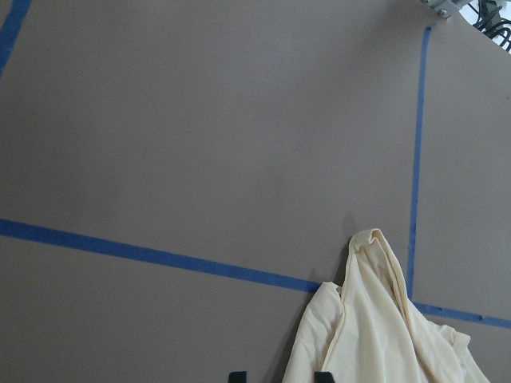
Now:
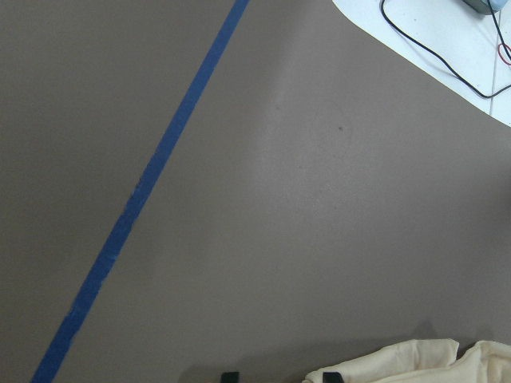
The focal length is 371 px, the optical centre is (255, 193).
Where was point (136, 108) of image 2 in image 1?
out of view
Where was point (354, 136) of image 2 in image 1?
out of view
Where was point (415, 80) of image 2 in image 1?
out of view
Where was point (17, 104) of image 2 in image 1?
out of view
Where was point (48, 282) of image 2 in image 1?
out of view
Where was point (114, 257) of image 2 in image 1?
[8, 49]
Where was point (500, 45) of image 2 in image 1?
out of view
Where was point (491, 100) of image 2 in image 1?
out of view
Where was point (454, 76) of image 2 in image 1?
out of view
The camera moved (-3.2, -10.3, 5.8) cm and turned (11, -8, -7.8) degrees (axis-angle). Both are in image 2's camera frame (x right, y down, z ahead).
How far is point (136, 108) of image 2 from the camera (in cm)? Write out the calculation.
Same point in image 1: out of view, so can't triangulate
Depth by eye ≈ 25.3 cm
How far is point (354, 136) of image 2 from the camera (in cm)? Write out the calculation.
Same point in image 1: out of view, so can't triangulate
Depth by eye ≈ 32.1 cm
